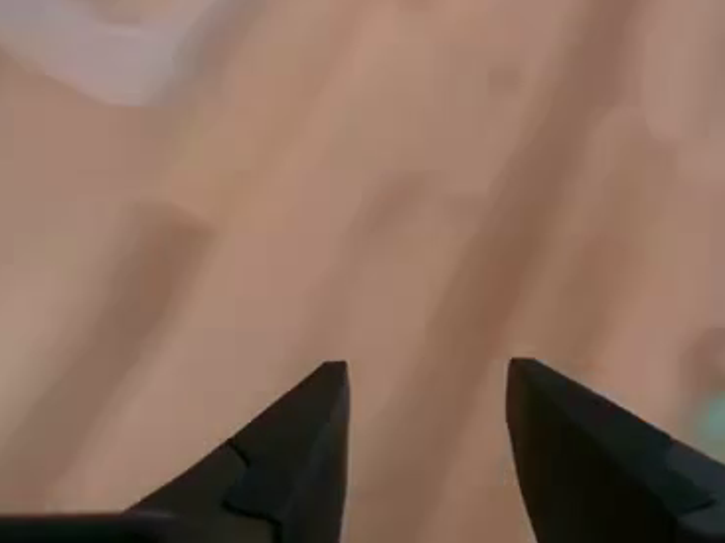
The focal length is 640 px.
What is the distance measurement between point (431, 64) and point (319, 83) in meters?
0.06

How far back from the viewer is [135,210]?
24.7 centimetres

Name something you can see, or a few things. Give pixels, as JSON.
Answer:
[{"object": "clear tray", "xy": [103, 6]}]

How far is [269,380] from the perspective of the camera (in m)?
0.25

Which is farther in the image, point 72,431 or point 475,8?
point 475,8

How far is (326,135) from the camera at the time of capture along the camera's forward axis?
28.1 cm

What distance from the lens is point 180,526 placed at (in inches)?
1.52

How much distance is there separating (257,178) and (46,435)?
124mm

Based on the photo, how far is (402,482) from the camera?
255 mm

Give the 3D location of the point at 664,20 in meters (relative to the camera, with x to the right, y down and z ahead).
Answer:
(0.175, -0.145, 0.369)

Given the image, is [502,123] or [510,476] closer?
[510,476]

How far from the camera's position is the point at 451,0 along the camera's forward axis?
322mm

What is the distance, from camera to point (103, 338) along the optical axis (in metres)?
0.23

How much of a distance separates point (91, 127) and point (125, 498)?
140mm

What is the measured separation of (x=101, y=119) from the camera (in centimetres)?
25.1

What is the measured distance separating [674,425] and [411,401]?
0.449 ft

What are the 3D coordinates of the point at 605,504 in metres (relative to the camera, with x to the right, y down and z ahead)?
(0.027, 0.026, 0.070)

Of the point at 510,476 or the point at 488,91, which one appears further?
the point at 488,91
